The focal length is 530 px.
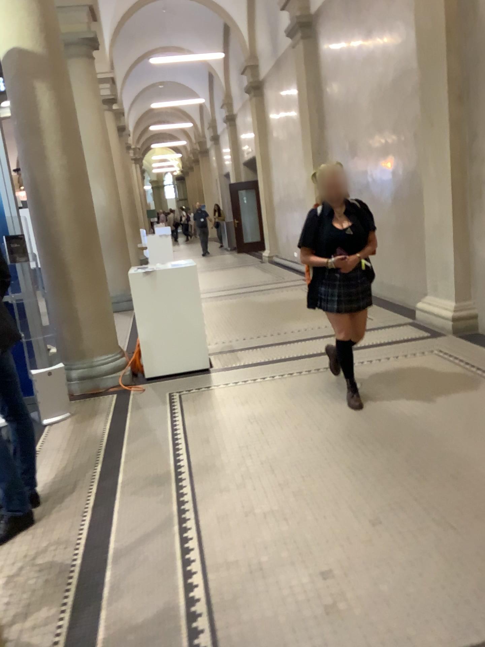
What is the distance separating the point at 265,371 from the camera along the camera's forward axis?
473cm

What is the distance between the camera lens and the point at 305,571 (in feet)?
7.04

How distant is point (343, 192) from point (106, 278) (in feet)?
7.64

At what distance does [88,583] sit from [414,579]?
51.6 inches

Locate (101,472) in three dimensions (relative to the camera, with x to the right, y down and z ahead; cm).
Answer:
(-85, 90, 317)

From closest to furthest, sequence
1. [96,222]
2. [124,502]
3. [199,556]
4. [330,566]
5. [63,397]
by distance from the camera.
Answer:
[330,566]
[199,556]
[124,502]
[63,397]
[96,222]

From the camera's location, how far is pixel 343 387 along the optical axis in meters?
4.16

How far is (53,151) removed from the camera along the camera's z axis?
4.35 metres

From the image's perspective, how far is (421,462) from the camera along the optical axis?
2.86 meters

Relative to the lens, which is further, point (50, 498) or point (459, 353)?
point (459, 353)

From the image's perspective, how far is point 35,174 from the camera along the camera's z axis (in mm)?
4199

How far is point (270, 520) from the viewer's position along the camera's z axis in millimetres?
2502

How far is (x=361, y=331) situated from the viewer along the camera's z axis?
3832mm

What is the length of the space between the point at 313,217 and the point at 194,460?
5.85 feet

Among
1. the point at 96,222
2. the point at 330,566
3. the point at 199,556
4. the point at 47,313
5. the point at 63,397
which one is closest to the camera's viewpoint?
the point at 330,566

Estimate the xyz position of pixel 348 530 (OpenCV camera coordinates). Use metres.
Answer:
(0.47, 0.92, 2.36)

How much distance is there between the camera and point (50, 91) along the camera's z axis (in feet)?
14.1

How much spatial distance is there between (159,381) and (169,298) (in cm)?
76

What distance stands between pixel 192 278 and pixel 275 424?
1747 millimetres

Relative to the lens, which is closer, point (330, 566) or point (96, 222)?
point (330, 566)

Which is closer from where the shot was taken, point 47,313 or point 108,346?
point 47,313

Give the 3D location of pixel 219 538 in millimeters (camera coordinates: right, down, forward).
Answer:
(-107, 980, 2414)

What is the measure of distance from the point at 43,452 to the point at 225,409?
1289 millimetres
